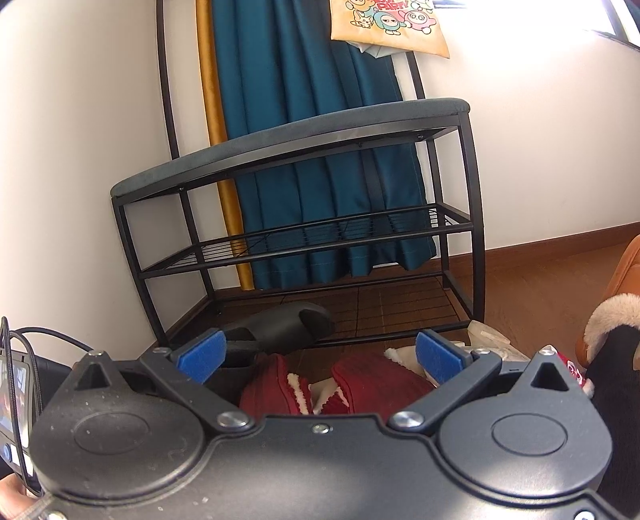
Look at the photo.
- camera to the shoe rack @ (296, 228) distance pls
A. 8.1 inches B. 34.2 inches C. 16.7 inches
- B
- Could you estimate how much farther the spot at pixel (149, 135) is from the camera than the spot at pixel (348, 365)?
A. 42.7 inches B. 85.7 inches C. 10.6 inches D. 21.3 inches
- C
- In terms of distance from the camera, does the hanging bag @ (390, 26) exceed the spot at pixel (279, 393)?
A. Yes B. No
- A
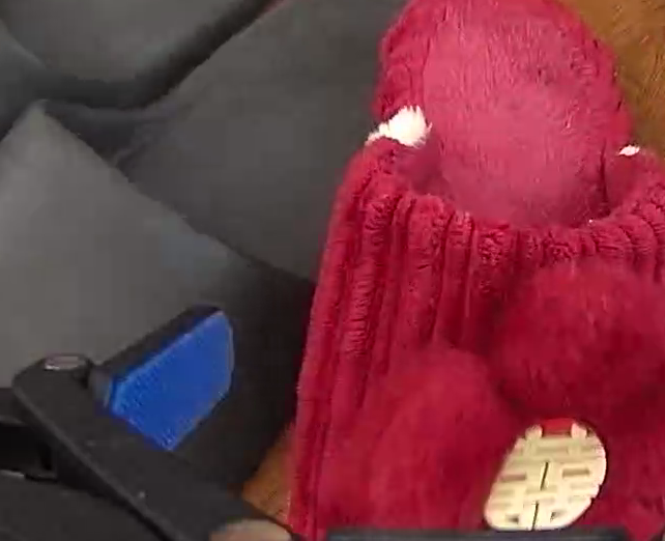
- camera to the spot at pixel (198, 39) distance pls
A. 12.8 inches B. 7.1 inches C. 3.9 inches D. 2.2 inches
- A
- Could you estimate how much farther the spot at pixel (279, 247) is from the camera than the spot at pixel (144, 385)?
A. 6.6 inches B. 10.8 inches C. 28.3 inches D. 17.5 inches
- A
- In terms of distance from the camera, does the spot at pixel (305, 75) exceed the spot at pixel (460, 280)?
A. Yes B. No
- A
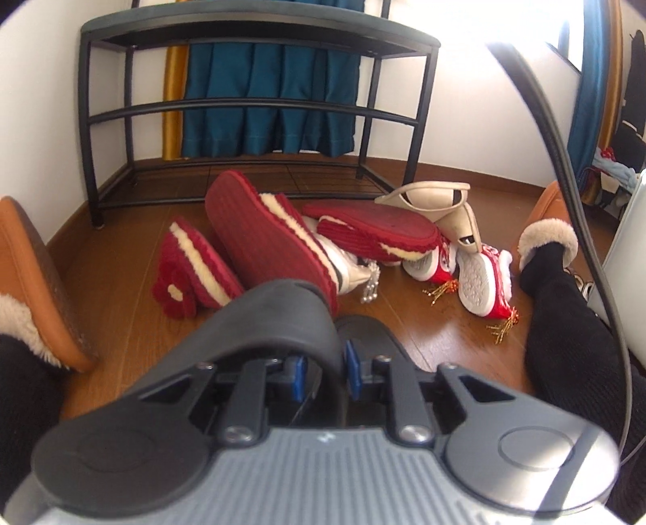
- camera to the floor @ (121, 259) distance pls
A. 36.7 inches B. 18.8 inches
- B
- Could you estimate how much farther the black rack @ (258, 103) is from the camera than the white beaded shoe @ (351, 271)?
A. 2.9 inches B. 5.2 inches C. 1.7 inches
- B
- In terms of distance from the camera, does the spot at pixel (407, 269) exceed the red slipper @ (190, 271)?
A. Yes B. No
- A
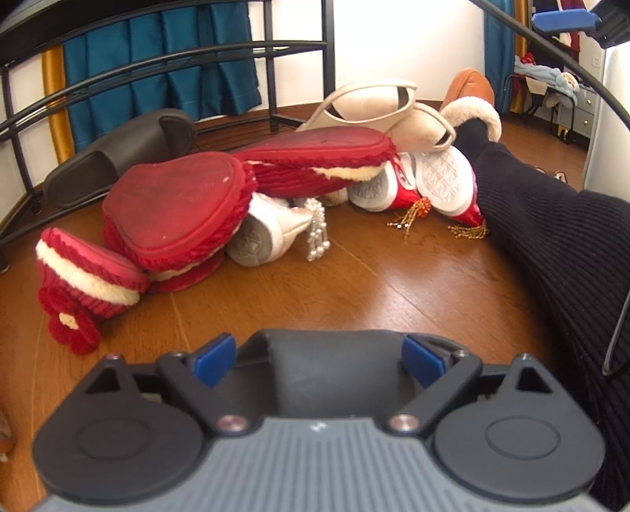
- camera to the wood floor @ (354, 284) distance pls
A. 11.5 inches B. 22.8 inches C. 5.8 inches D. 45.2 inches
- A
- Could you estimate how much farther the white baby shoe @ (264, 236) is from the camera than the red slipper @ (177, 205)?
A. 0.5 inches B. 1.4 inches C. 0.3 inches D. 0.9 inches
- B
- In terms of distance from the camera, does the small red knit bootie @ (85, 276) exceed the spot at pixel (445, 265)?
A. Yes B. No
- B
